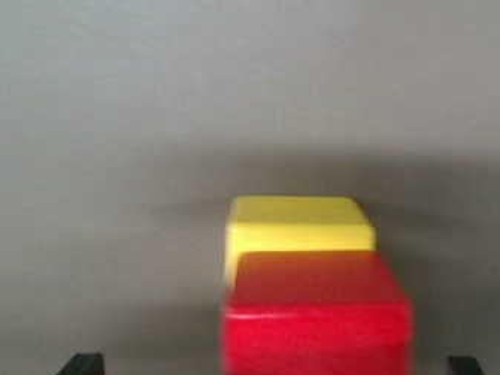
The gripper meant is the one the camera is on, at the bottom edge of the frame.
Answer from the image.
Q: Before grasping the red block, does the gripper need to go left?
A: no
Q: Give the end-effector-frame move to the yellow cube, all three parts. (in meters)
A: 0.007m left, 0.034m up and 0.041m forward
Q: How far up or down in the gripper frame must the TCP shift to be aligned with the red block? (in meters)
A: 0.018m up
